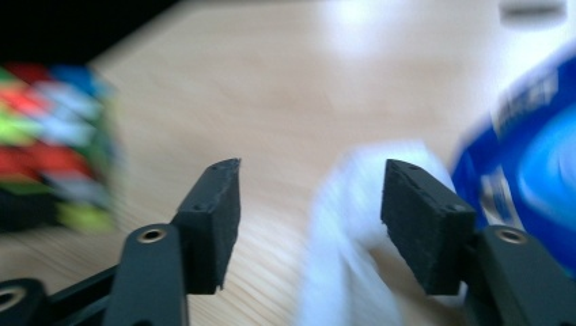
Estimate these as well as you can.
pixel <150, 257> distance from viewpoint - 57 millimeters
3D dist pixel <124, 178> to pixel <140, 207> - 48 millimeters
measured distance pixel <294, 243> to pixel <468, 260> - 120 millimeters
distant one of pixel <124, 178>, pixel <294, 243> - pixel <124, 178>
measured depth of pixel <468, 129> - 201 millimeters
